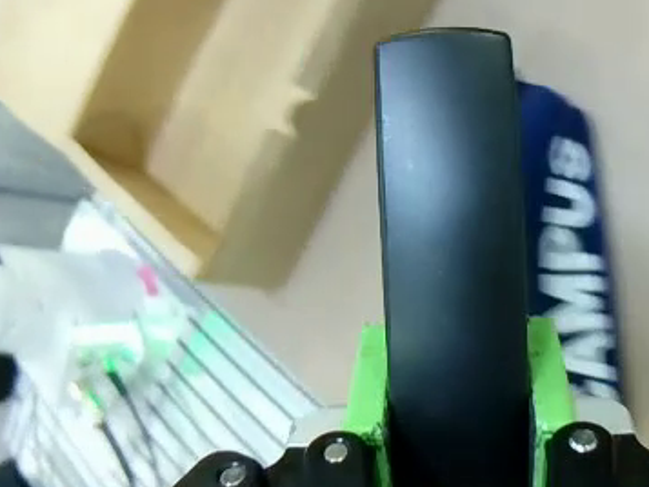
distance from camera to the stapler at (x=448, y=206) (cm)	11.7
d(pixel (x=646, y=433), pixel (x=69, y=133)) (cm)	44.8
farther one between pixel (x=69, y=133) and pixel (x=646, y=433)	pixel (x=69, y=133)
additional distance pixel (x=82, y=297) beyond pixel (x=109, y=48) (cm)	20.8
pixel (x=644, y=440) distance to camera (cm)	32.1
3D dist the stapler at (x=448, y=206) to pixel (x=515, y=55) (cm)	30.1
